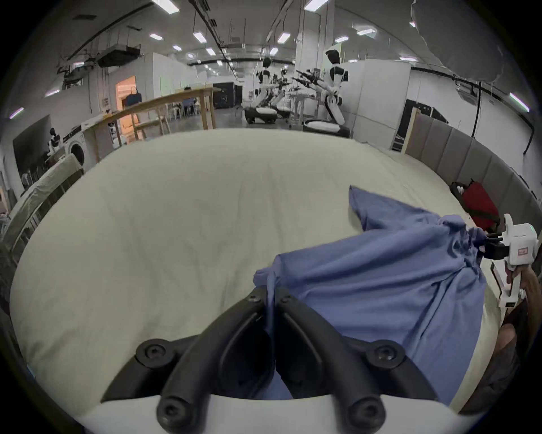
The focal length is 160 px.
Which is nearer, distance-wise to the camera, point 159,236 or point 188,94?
point 159,236

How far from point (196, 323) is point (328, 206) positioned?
276 millimetres

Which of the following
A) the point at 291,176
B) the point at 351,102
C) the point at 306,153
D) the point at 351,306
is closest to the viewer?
the point at 351,306

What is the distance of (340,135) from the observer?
6.674ft

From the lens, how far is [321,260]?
0.17 m

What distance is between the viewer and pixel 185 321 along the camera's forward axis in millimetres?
126

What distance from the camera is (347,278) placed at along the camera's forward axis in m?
0.16

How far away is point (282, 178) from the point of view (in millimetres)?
358

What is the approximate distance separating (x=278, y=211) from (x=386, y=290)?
201 mm

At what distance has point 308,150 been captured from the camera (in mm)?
543

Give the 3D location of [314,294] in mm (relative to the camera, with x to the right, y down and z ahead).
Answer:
(45, 79, 149)

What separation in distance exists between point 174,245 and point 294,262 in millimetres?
164

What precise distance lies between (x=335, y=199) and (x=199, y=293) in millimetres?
288

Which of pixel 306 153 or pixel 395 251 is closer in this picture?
pixel 395 251

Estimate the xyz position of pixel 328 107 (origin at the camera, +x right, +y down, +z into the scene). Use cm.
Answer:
(84.8, -162.6, 190.8)

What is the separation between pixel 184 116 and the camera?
15.240 feet

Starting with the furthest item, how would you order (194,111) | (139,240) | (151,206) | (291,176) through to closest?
1. (194,111)
2. (291,176)
3. (151,206)
4. (139,240)

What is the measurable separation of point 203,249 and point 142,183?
30.8cm

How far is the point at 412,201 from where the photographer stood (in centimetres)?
34.5

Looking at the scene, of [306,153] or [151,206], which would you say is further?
[306,153]

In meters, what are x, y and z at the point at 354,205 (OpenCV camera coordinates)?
(0.165, -0.024, 0.291)

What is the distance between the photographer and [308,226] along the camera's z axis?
0.24 meters

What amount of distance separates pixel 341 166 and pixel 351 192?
17.6 cm
